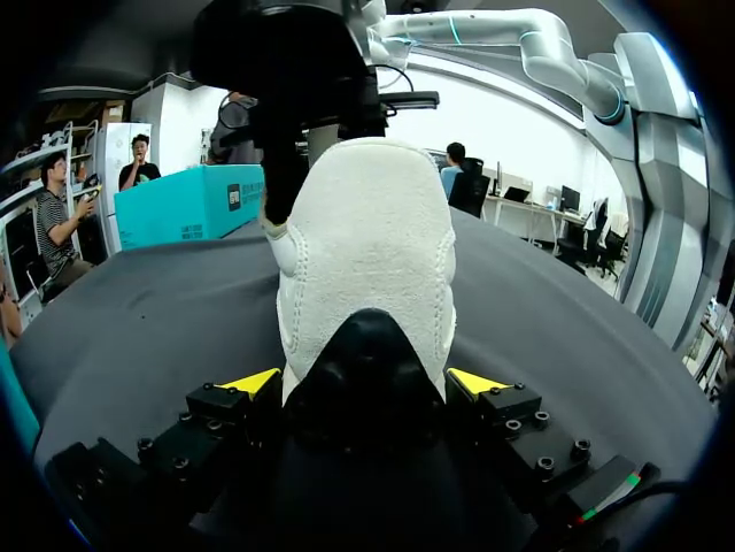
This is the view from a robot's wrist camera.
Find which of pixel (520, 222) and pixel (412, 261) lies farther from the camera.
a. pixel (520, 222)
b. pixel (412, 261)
a.
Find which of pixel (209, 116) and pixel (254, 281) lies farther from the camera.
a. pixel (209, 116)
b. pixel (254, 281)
a.
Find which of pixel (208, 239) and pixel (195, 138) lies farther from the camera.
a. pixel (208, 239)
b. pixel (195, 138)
b.
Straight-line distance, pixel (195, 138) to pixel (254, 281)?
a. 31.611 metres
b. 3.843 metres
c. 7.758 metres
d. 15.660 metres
b.
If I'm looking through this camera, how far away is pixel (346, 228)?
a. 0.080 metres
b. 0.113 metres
a.
